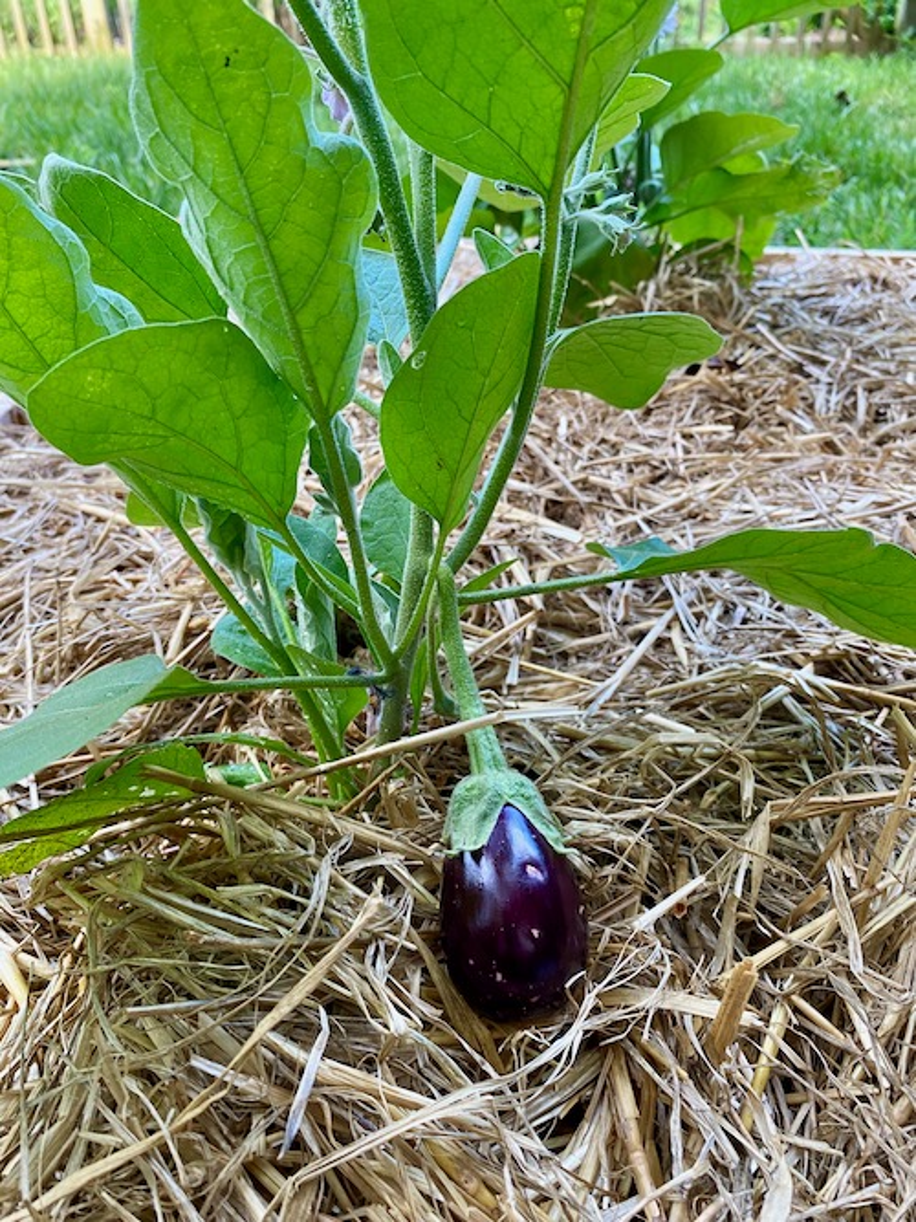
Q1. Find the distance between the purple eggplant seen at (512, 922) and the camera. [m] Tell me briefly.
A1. It's roughly 0.672 m from the lens.

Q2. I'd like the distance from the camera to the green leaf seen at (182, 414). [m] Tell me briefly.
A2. 0.653 m or so.

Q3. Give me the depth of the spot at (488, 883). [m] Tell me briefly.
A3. Looks like 0.682 m.

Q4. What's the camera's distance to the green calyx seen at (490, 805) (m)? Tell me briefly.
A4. 0.704 m.

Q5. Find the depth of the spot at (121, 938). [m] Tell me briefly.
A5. Estimated at 0.718 m.

